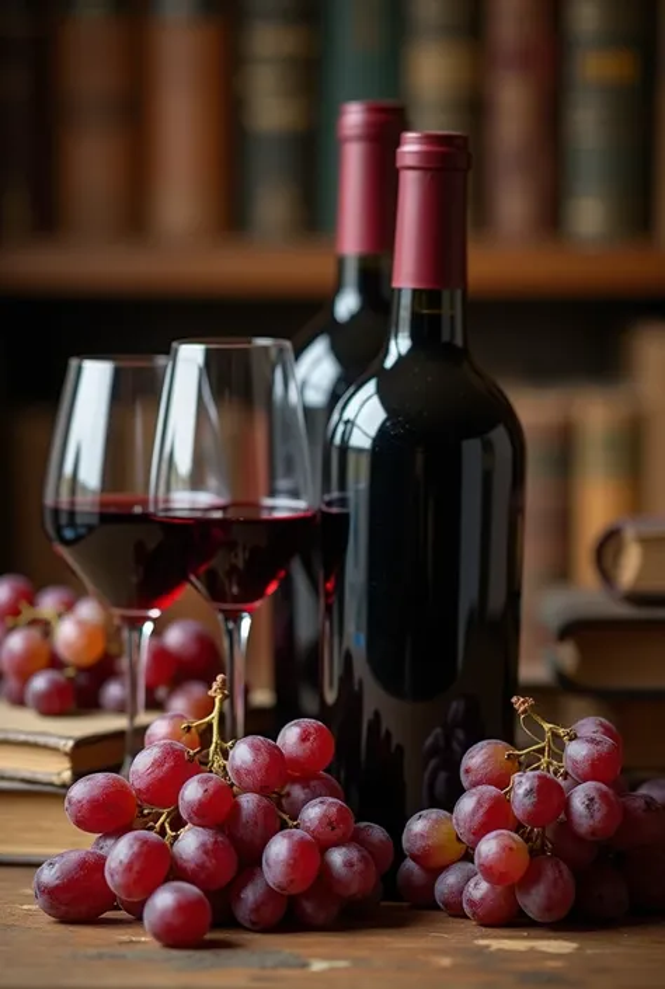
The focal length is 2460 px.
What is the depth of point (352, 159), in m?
1.107
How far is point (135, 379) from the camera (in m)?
1.113
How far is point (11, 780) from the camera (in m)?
1.068
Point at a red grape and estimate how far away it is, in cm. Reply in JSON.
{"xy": [73, 887], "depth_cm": 94.9}
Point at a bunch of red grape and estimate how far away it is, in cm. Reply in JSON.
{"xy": [216, 836], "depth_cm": 93.8}
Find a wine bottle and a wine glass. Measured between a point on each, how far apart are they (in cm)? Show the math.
Wine bottle: pixel (422, 525), depth ~ 100.0 cm
Wine glass: pixel (114, 501), depth ~ 111.1 cm
Difference in the image plane ~ 13.6 cm
Depth difference = 111.1 - 100.0 = 11.1 cm
Straight-line distance = sqrt(difference in the image plane**2 + depth difference**2) = sqrt(13.6**2 + 11.1**2) = 17.6 cm
